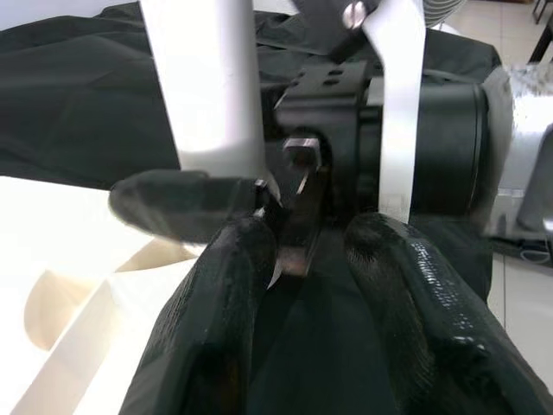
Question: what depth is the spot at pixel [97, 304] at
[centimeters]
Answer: Roughly 14.1cm.

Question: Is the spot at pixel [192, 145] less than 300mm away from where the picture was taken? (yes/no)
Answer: Yes.

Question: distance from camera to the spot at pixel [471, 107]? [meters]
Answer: Roughly 0.101m.

